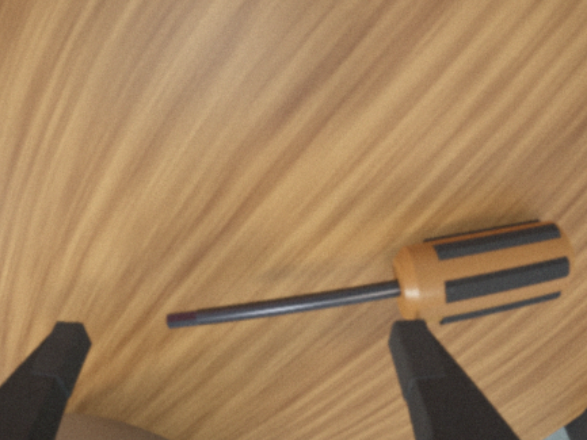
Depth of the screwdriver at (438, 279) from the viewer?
95 millimeters
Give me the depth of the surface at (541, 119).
95 millimeters
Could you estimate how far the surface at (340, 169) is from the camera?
102 millimeters
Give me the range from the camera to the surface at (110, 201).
104 millimeters
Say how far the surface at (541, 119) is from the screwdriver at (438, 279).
55 millimeters
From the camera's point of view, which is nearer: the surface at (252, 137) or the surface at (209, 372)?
the surface at (252, 137)
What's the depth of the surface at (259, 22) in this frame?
84 millimeters
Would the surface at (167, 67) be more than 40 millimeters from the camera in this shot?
yes
